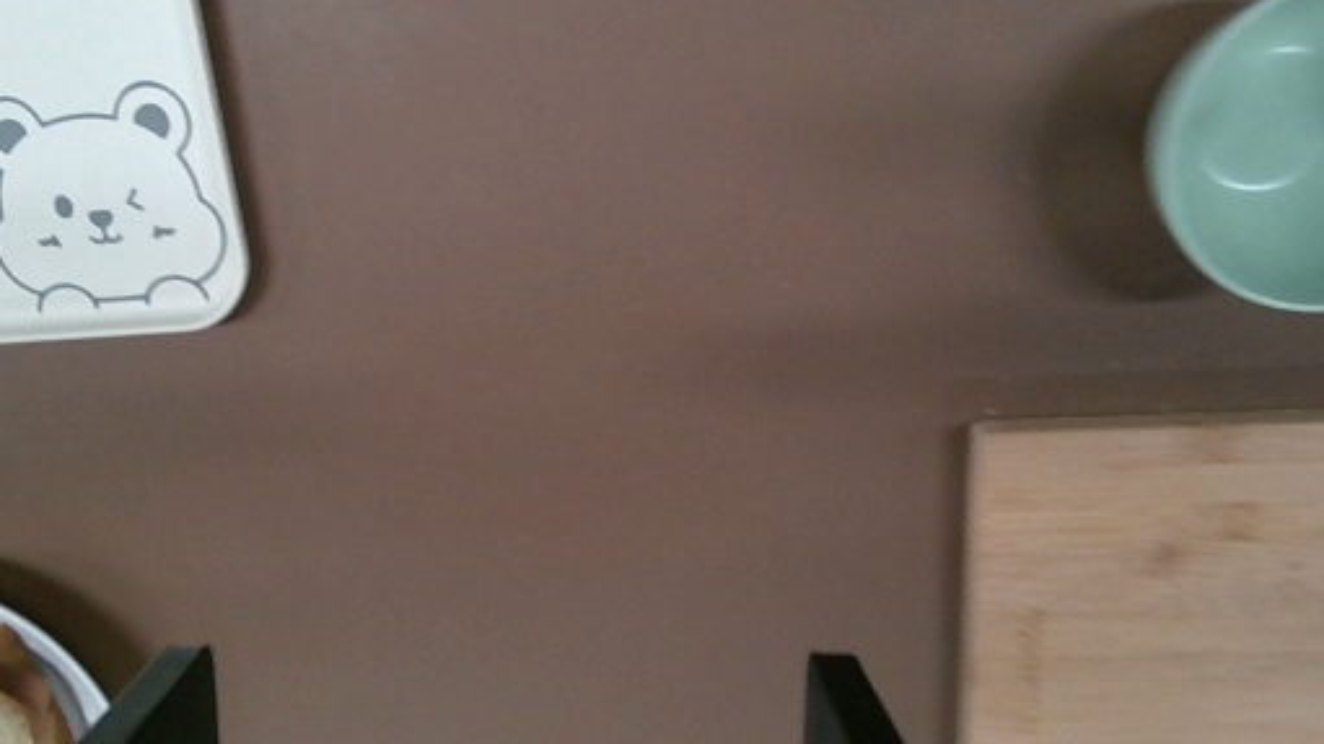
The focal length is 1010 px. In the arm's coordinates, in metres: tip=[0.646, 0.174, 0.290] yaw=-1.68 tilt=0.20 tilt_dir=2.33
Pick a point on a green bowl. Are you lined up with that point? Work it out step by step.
Green bowl: pixel (1291, 138)
Going straight down, the gripper lands at: (640, 273)
Error right in the image ≈ 0.252 m
Error up in the image ≈ 0.061 m
Image right, in the arm's axes = (cos(yaw), sin(yaw)) = (cos(-1.68), sin(-1.68)) = (-0.109, -0.994)
Image up, in the arm's axes = (-sin(yaw), cos(yaw)) = (0.994, -0.109)
Move = error right · image right + error up · image up = 0.252 · (-0.109, -0.994) + 0.061 · (0.994, -0.109) = (0.033, -0.257) m
Target = tip + move = (0.646, 0.174) + (0.033, -0.257) = (0.679, -0.083) m
Distance to move = √(0.033² + (-0.257)²) = 0.259 m
Lined up (within 0.02 m)? 0.259 ≥ 0.02, so no
